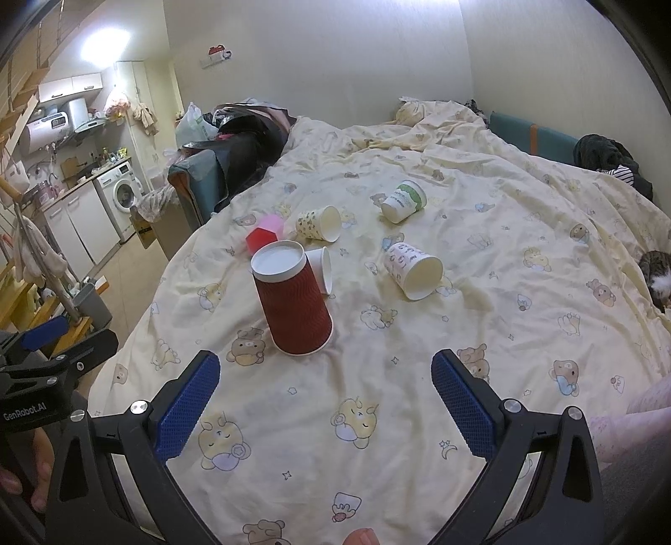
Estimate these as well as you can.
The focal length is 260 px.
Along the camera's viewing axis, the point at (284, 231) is 21.8in out.
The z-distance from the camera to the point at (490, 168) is 25.3in.
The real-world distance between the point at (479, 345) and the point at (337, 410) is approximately 7.3in.
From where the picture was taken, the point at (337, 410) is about 9.4in away.
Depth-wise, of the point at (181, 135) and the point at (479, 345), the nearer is the point at (479, 345).
